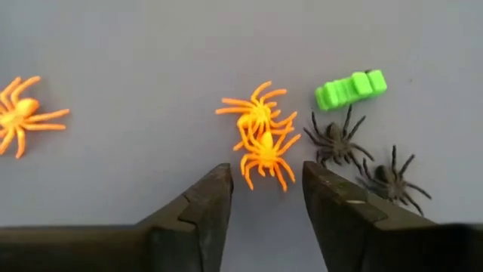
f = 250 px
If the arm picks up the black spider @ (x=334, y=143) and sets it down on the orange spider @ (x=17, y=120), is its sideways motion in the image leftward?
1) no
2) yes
2
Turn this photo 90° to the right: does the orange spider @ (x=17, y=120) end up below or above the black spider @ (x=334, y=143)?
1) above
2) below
1
